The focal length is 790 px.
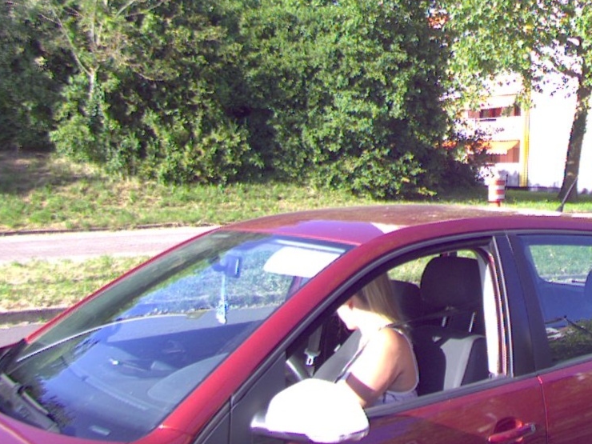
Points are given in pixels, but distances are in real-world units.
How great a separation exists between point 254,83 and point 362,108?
3.07 m

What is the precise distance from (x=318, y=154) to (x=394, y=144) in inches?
102

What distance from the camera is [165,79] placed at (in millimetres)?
22012

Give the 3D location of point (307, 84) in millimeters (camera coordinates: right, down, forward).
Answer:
(365, -3797, 22821)

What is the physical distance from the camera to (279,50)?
22.6m

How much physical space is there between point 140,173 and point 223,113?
2.81 meters

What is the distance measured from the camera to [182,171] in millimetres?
20564

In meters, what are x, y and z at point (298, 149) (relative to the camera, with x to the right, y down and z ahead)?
(0.11, -1.95, 22.21)

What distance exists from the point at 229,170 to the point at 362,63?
4.83 meters

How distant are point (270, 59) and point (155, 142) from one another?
153 inches

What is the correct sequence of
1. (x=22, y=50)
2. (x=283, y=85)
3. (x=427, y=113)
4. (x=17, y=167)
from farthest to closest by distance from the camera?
(x=427, y=113) → (x=283, y=85) → (x=22, y=50) → (x=17, y=167)

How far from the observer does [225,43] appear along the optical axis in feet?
69.9

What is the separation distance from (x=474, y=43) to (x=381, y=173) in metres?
4.28

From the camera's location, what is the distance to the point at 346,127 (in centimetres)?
2257

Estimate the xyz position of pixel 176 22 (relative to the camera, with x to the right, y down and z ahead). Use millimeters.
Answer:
(-3196, -5254, 22377)

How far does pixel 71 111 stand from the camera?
20.6 metres

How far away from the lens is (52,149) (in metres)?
20.6

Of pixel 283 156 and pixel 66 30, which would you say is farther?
pixel 283 156

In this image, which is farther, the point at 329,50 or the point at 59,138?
the point at 329,50

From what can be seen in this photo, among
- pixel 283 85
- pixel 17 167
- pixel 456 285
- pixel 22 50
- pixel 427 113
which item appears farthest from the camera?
pixel 427 113

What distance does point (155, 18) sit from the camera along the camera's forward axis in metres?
21.7

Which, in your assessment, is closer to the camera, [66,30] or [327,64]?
[66,30]

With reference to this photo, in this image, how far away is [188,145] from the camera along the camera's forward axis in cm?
2072
